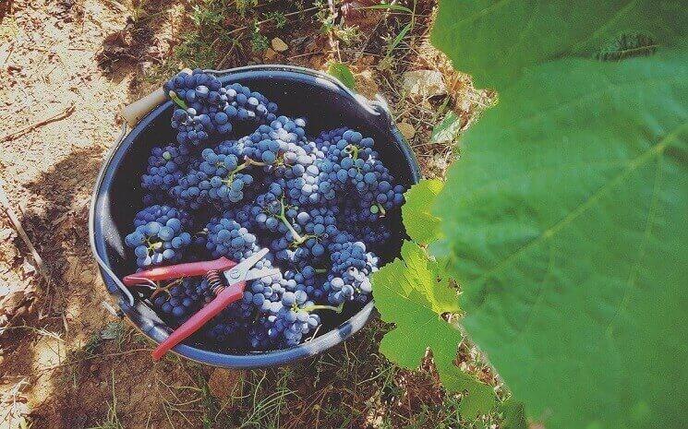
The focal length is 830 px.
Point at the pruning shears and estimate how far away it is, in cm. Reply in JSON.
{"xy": [216, 285], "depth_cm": 83.1}
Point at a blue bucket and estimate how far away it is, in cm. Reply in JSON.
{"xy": [156, 132], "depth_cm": 91.7}
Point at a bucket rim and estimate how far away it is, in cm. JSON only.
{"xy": [152, 319], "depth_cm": 82.7}
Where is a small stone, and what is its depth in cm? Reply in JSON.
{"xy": [424, 83], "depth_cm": 111.7}
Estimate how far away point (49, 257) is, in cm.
105.4
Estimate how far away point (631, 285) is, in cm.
49.2
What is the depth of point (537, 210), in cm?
50.3
